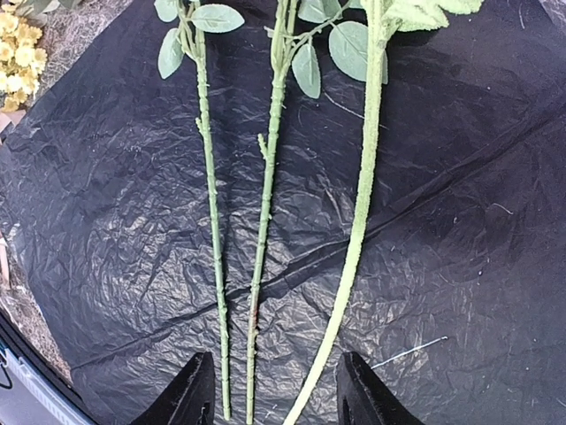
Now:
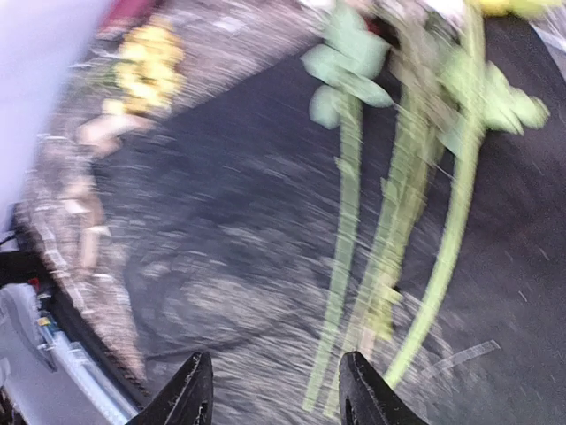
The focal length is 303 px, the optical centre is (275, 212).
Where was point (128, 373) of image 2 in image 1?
[65, 383]
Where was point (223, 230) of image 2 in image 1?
[99, 225]
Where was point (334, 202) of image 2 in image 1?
[200, 172]
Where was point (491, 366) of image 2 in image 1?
[440, 361]
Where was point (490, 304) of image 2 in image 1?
[432, 287]
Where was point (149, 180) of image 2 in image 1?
[29, 180]
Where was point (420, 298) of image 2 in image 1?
[327, 289]
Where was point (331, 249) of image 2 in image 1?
[206, 235]
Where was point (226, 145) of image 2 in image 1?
[87, 124]
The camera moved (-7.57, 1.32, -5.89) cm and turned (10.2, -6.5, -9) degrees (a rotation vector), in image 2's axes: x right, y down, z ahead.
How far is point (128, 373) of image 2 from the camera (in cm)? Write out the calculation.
Match in image 1: (65, 383)
Lens distortion: too large to triangulate
Depth ≈ 33.2 cm
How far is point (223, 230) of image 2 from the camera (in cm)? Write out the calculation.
Match in image 1: (99, 225)
Lens distortion: too large to triangulate
Depth ≈ 29.9 cm
